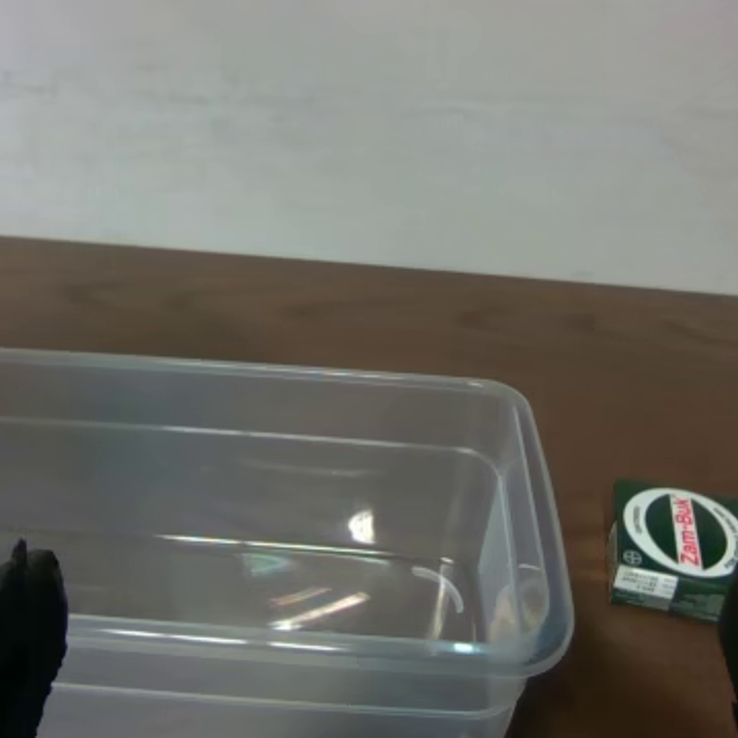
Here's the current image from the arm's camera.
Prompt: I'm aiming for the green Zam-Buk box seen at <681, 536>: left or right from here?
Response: right

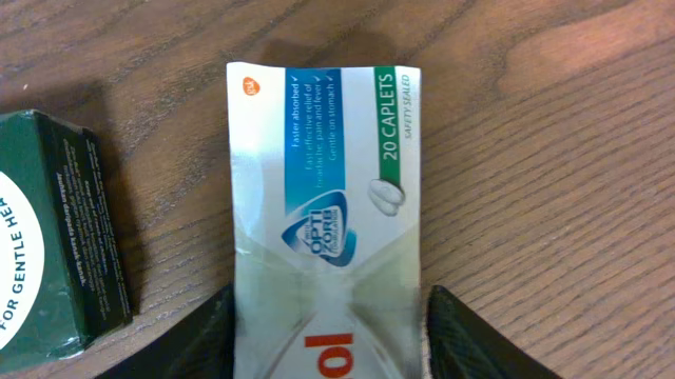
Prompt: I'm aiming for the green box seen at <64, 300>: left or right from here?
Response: left

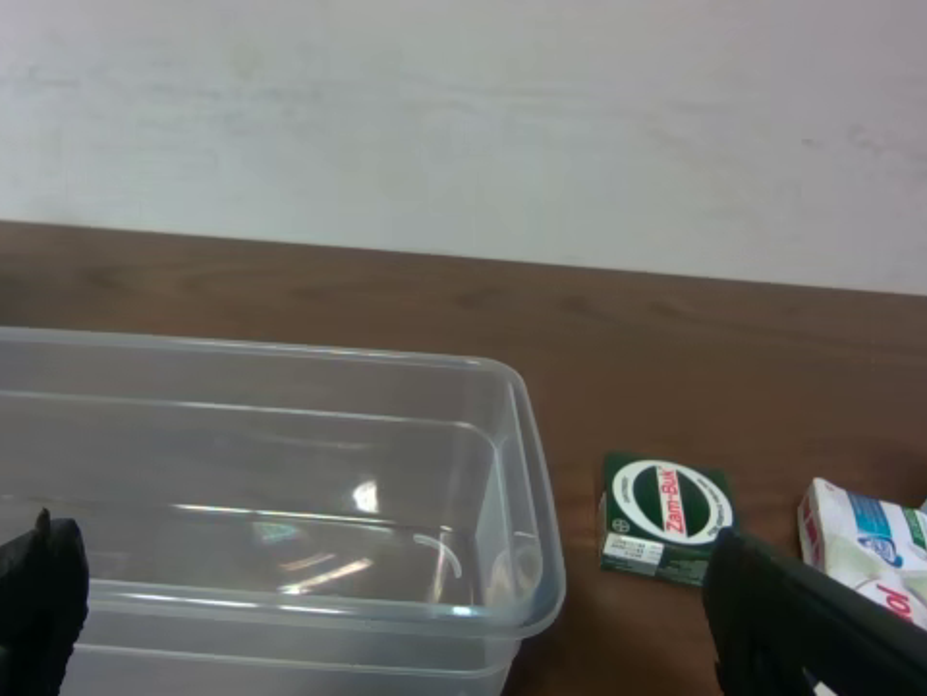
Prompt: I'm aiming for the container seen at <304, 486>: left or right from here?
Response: left

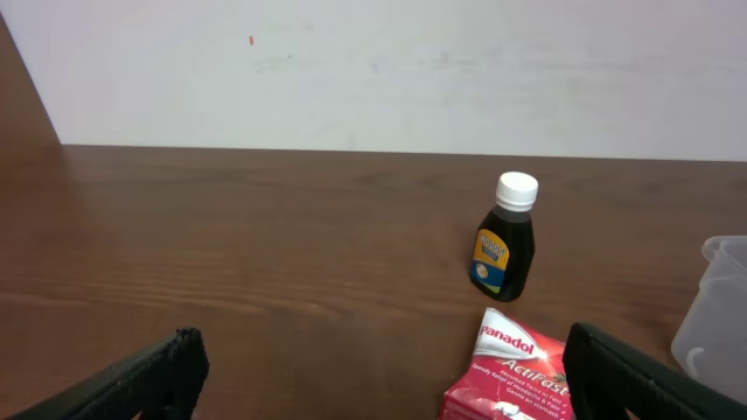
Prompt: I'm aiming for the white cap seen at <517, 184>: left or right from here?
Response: right

